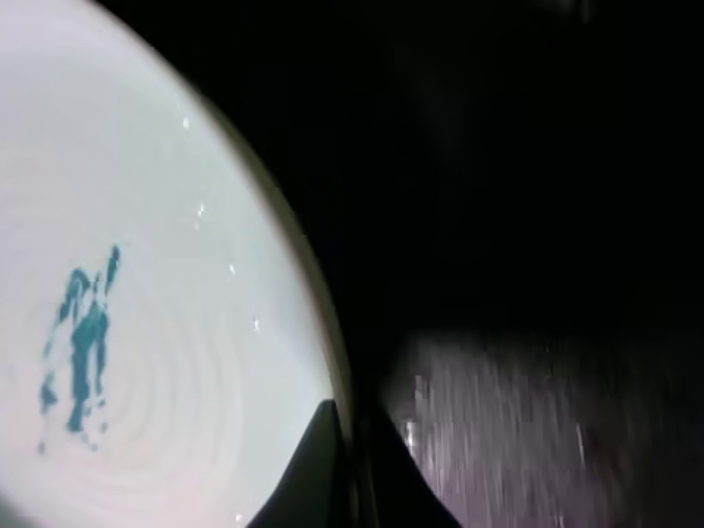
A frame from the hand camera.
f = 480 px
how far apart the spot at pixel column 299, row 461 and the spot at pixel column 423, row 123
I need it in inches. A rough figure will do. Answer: Approx. 3 inches
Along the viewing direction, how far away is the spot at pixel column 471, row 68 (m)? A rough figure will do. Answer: Approx. 0.10 meters
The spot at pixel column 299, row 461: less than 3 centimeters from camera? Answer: No
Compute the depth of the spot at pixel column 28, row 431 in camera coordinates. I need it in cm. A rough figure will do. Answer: Approx. 13 centimeters
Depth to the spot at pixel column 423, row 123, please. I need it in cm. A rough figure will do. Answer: Approx. 10 centimeters
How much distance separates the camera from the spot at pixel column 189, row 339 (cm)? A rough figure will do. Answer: Approx. 11 centimeters
